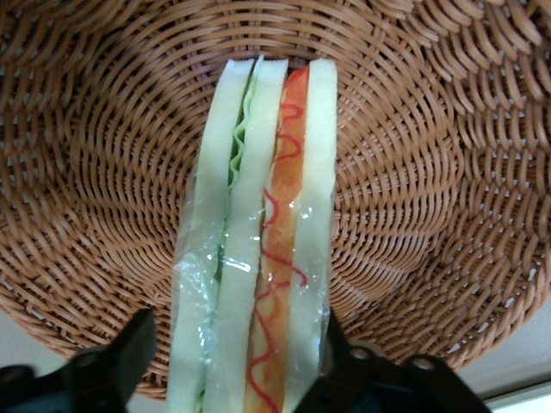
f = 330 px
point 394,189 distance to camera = 179 millimeters
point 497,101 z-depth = 140 millimeters
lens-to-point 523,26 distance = 112 millimeters
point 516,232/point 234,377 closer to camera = point 234,377
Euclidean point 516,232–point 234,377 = 148 millimeters
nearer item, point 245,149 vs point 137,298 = point 245,149
